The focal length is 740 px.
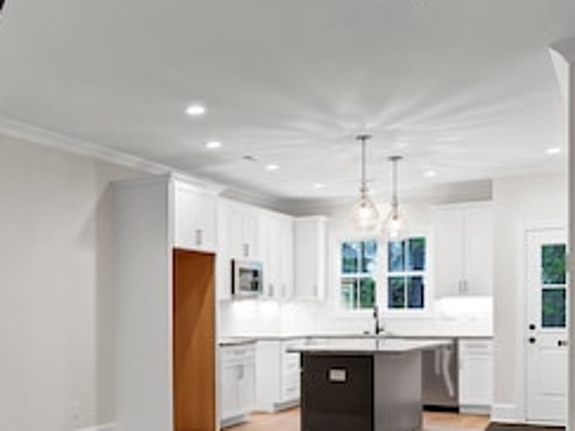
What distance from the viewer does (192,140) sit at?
22.5ft

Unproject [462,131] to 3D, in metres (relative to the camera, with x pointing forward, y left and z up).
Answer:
(7.06, -1.42, 0.67)

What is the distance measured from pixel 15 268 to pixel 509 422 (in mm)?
5862

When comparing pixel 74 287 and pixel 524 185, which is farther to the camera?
pixel 524 185

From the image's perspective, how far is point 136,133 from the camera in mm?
6470

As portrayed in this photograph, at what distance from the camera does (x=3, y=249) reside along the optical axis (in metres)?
5.67

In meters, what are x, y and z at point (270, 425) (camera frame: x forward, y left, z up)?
(8.29, 0.19, -2.37)

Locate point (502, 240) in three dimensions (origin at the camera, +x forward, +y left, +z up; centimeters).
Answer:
(923, -233, -35)

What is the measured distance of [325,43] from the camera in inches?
184

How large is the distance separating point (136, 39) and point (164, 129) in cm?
205

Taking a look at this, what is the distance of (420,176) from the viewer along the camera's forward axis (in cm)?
918

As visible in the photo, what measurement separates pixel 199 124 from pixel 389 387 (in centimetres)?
301

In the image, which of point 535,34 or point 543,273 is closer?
point 535,34

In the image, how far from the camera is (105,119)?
5956 mm

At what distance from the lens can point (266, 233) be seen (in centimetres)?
971

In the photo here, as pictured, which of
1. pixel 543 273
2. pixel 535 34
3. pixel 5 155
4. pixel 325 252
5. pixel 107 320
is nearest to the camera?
pixel 535 34

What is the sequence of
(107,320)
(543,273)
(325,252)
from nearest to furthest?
1. (107,320)
2. (543,273)
3. (325,252)

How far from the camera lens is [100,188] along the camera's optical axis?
7.00 m

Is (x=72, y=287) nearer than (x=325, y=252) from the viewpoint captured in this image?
Yes

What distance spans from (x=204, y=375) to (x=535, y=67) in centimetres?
423

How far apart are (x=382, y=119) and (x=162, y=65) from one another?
226 centimetres

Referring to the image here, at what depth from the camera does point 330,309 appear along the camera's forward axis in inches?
424

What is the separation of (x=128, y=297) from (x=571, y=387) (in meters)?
3.84
